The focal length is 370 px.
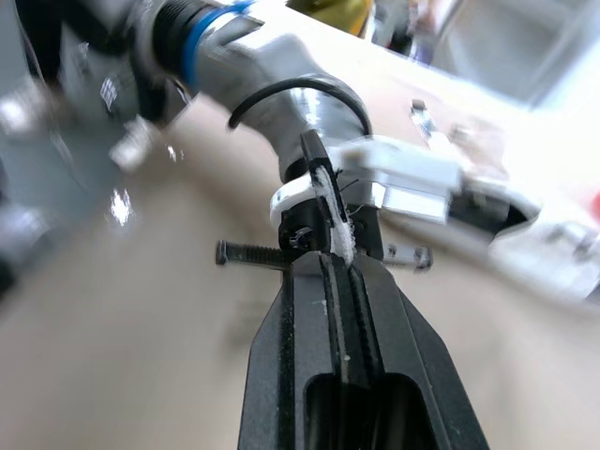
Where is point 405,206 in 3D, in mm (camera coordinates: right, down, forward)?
(42, -8, 147)

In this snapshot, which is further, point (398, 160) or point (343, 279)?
point (398, 160)

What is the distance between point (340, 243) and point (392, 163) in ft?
0.21

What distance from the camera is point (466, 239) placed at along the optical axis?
327 mm

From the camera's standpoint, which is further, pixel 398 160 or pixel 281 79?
pixel 281 79

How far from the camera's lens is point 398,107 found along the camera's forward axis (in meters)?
0.52

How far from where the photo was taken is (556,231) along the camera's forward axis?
0.29m

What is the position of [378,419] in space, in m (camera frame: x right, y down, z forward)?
(0.013, 0.032, 0.061)

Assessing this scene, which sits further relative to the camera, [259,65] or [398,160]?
[259,65]

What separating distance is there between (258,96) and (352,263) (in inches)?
6.57

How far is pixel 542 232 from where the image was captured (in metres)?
0.30

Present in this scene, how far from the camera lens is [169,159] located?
31.9 centimetres

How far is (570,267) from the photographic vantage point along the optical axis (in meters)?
0.31

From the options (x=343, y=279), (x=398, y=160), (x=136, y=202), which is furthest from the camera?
(x=136, y=202)

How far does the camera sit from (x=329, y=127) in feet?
0.70

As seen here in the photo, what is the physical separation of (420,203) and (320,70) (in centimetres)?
12.6

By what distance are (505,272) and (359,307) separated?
1.126ft

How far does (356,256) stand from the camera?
8.1cm

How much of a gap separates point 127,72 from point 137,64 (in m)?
0.02

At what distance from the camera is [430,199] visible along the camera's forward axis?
0.485ft

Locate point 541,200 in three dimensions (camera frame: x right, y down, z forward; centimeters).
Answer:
(19.3, -2.1, 29.3)

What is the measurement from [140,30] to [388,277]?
269 mm

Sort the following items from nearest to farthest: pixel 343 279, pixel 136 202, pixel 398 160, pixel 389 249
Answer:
pixel 343 279, pixel 398 160, pixel 389 249, pixel 136 202
